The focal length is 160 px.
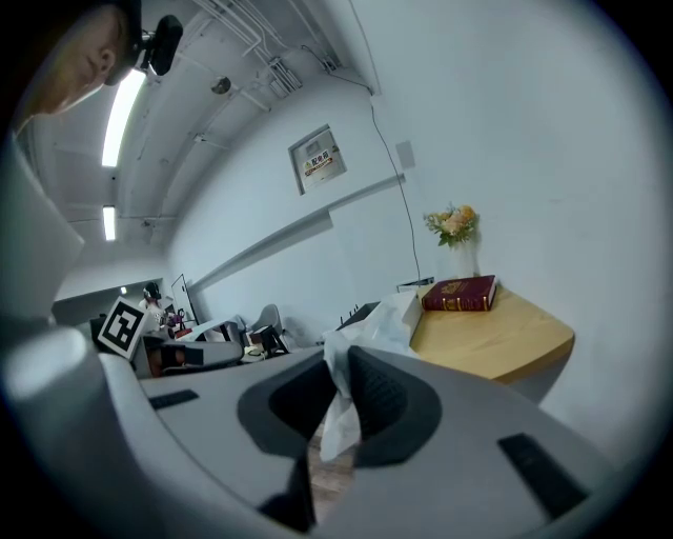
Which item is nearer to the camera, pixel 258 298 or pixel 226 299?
pixel 258 298

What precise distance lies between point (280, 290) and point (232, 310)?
121.0cm

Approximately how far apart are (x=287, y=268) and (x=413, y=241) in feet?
4.173

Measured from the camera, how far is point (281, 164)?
1.390m

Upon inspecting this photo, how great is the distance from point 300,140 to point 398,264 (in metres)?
1.497

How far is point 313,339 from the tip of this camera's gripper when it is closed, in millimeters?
1792

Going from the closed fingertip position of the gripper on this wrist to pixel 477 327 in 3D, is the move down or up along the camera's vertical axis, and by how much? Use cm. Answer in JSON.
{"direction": "down", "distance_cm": 9.4}

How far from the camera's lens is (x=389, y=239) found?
1.176 meters

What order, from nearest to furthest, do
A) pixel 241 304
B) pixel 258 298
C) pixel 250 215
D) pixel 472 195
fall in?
pixel 472 195
pixel 250 215
pixel 258 298
pixel 241 304

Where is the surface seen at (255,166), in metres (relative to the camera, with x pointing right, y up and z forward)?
(-1.001, 1.181, 1.525)

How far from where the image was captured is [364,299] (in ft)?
4.336

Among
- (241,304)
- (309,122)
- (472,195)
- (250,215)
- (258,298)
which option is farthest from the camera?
(241,304)

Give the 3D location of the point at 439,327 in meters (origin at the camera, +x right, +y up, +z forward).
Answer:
(0.276, -0.168, 0.392)

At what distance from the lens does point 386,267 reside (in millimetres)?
1219

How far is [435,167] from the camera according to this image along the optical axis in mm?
671

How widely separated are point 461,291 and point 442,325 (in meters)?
0.140

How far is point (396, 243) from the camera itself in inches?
45.78

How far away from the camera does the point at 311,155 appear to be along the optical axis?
4.249ft

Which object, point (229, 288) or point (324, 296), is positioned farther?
point (229, 288)

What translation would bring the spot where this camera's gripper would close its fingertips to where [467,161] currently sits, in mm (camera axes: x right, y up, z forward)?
(437, 417, 287)

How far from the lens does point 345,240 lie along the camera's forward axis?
130.1 centimetres

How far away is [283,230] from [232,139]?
5.715 ft

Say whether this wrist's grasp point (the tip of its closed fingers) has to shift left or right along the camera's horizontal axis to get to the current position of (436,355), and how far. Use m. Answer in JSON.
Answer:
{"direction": "right", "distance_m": 0.223}

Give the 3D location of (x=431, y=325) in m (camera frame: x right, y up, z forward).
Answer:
(0.267, -0.170, 0.418)

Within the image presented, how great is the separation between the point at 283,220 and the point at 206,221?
1687 mm

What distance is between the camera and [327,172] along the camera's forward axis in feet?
4.152

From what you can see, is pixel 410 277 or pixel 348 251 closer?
pixel 410 277
